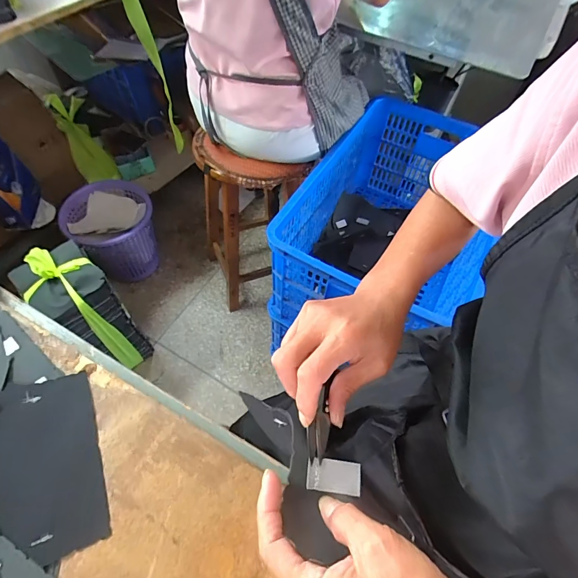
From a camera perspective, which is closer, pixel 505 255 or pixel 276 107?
pixel 505 255

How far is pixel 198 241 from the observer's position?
5.044 feet

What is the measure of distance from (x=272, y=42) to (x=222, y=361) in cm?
93.9

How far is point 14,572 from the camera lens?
0.974ft

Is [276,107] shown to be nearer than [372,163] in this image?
Yes

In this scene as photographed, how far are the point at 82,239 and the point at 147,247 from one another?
0.726ft

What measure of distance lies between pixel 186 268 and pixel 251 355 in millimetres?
466

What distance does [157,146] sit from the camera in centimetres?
150.1

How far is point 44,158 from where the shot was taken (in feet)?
5.041

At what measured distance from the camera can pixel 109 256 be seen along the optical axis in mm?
1238

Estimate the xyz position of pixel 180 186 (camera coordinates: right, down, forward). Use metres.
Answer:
(-0.445, -0.420, 1.497)

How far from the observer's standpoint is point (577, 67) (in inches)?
9.01

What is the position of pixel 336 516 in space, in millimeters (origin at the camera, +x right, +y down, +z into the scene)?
(28, 135, 215)

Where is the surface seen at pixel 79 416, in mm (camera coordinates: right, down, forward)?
(-215, 131, 373)

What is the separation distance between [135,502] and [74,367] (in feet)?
0.528

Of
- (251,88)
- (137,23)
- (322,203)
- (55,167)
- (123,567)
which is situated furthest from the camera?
(55,167)

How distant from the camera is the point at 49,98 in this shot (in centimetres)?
170.2

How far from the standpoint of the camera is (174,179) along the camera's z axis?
4.755 ft

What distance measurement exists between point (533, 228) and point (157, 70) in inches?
59.05

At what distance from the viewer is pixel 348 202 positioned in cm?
114.3

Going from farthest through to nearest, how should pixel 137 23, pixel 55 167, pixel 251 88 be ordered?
pixel 55 167 → pixel 137 23 → pixel 251 88

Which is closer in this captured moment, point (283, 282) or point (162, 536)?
point (162, 536)

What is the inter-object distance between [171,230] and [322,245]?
0.795 meters
